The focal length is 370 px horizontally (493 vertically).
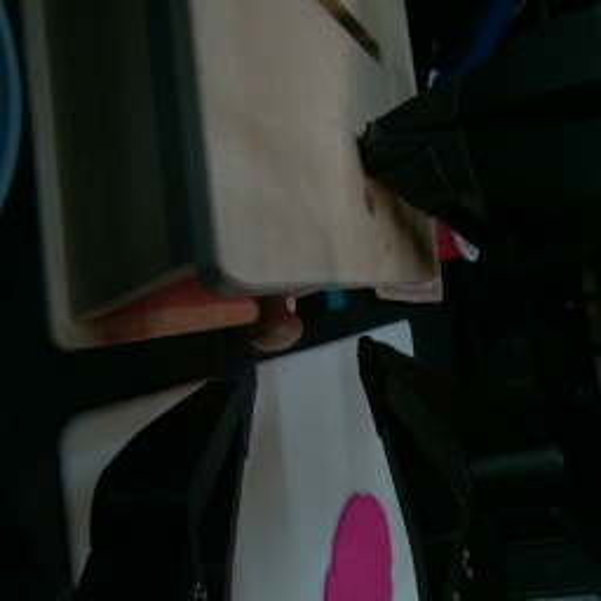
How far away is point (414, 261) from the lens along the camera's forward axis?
183mm

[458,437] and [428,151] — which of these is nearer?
[458,437]

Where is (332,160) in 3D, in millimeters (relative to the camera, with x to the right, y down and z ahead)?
(11, -38, 131)

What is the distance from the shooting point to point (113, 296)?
116 millimetres

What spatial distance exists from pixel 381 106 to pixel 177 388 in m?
0.141

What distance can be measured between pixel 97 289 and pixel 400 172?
11.6 cm

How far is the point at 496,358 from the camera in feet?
1.829

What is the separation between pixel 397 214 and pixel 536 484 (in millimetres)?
115

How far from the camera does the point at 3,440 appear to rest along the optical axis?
0.412ft

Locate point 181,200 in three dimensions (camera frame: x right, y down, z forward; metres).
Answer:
(-0.030, -0.019, 0.091)

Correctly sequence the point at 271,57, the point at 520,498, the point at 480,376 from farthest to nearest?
the point at 480,376 > the point at 271,57 > the point at 520,498

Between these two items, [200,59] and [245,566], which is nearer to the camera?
[200,59]

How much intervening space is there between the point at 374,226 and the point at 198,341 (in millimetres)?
99

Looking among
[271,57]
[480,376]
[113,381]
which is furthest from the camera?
[480,376]

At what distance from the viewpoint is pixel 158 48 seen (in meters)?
0.095

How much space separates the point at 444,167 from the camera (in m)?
0.136

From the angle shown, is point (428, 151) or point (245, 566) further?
point (245, 566)

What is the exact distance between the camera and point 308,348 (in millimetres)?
266

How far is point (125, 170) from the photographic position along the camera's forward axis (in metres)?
0.107

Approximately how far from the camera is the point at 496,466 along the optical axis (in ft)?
0.237

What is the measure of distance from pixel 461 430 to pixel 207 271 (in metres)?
0.063

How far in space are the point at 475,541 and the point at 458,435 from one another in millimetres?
15

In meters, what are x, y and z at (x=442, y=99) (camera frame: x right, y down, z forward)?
(0.053, -0.057, 0.136)
